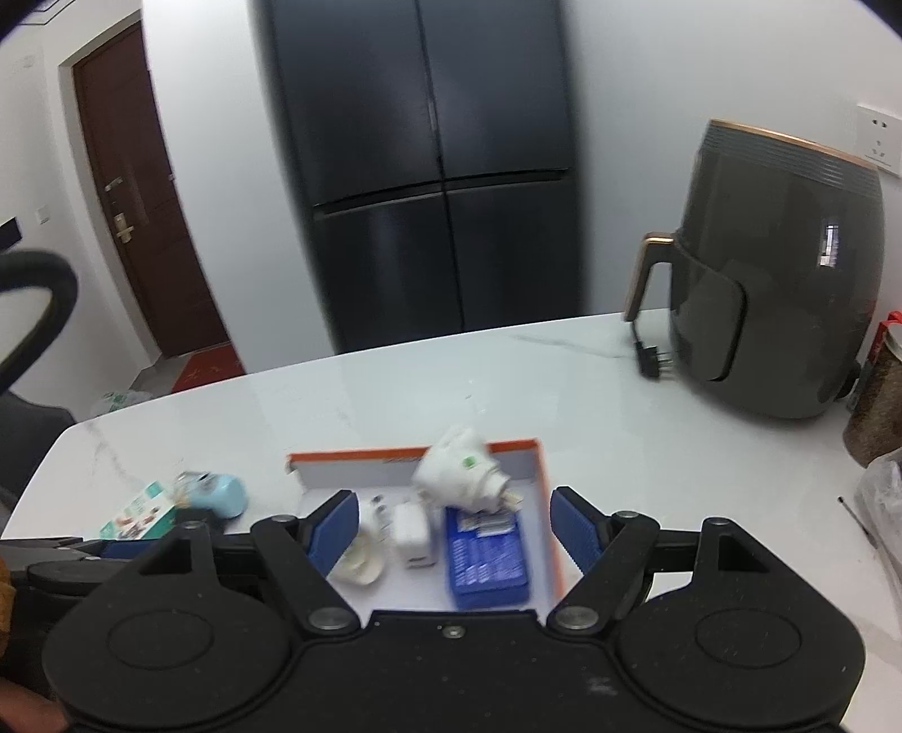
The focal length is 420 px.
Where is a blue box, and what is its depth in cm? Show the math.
Pixel: (486, 558)
Edges: (447, 559), (524, 552)
Apparent size = sqrt((524 - 447)^2 + (559 - 552)^2) = 77 px
Actual size ≈ 5.5 cm
Distance from the camera = focal length * actual size / apparent size = 420 * 5.5 / 77 = 30.0 cm
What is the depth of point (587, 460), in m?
0.385
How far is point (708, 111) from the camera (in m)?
0.555
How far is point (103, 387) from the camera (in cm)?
171.0
